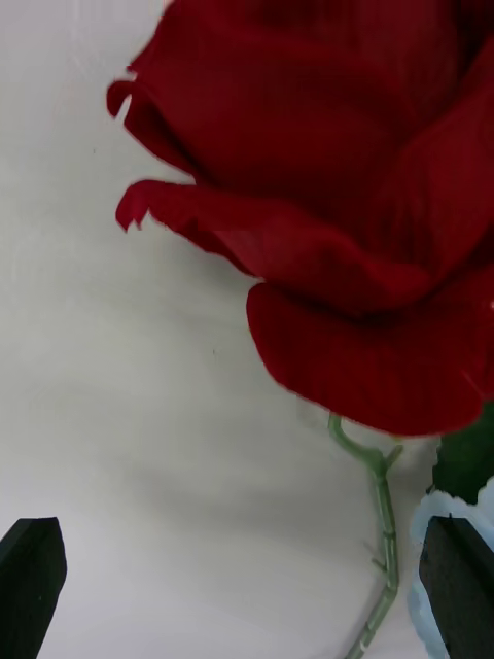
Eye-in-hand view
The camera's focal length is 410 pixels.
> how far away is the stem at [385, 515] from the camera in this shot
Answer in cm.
16.2 cm.
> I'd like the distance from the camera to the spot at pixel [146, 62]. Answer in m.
0.098 m.
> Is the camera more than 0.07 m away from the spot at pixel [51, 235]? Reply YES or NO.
YES.
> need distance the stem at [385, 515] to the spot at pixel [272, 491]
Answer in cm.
4.7 cm.
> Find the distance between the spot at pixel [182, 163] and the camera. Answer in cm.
10.7 cm.
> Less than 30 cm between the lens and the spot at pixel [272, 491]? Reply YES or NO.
YES.
